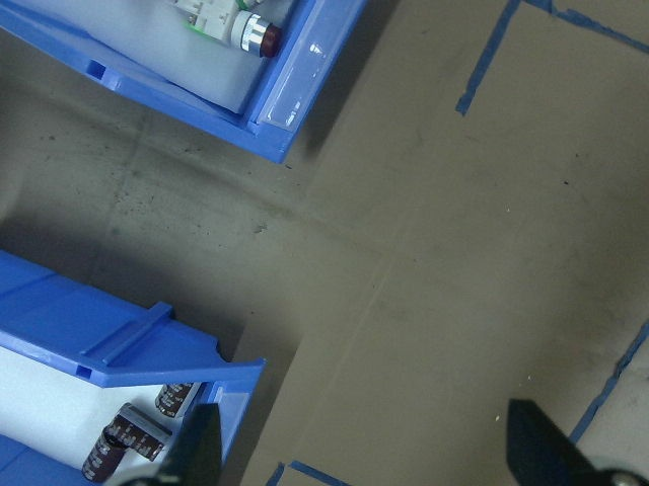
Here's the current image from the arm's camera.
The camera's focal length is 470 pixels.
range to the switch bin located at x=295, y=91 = 33.7 centimetres
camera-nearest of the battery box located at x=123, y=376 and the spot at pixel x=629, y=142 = the battery box located at x=123, y=376
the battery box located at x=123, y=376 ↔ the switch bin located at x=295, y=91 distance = 23.5 centimetres
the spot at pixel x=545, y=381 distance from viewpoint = 43.9 centimetres
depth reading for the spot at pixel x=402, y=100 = 40.1 centimetres
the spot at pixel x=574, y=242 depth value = 41.3 centimetres
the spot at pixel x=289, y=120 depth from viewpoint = 34.8 centimetres
